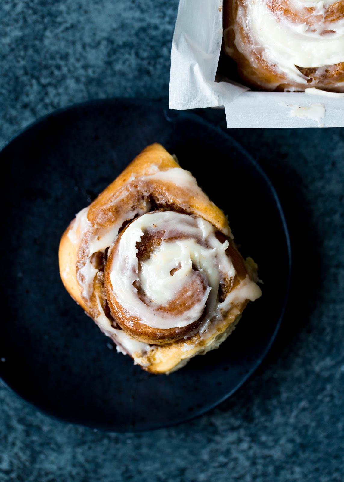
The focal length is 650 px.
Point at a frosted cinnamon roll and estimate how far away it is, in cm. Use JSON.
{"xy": [157, 265], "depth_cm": 27.7}
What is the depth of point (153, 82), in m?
0.352
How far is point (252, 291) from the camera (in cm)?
29.6
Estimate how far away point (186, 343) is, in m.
0.295
